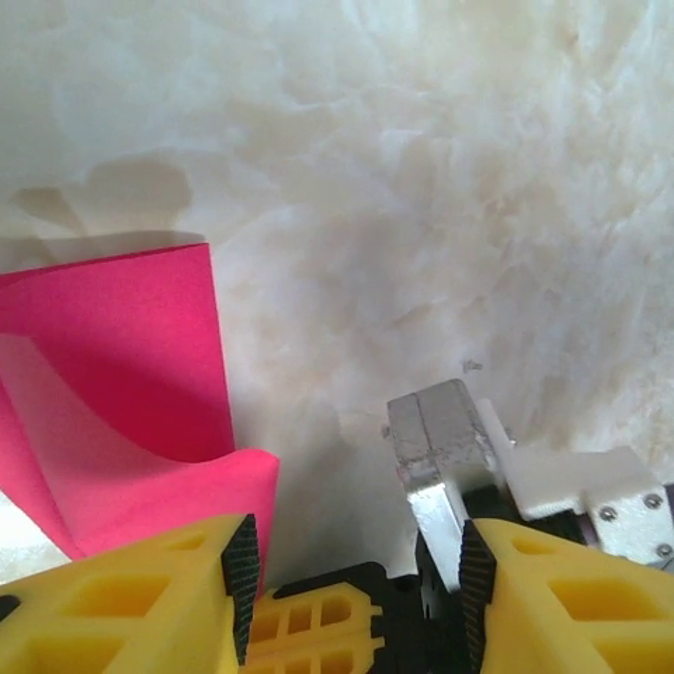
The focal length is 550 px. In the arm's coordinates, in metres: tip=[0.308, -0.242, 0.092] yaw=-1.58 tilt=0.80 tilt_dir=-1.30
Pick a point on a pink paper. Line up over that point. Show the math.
Pink paper: at (73, 378)
Where the gripper would land: (159, 419)
Gap right in the image ≈ -0.020 m
Gap up in the image ≈ 0.016 m
Image right, in the arm's axes = (cos(yaw), sin(yaw)) = (cos(-1.58), sin(-1.58)) = (-0.009, -1.000)
Image up, in the arm's axes = (-sin(yaw), cos(yaw)) = (1.000, -0.009)
Move = gap right · image right + gap up · image up = -0.020 · (-0.009, -1.000) + 0.016 · (1.000, -0.009) = (0.016, 0.020) m
Goal = tip + move = (0.308, -0.242) + (0.016, 0.020) = (0.324, -0.222) m
Distance to move = √(0.016² + 0.020²) = 0.026 m
Already lined up (within 0.02 m)? 0.026 ≥ 0.02, so no
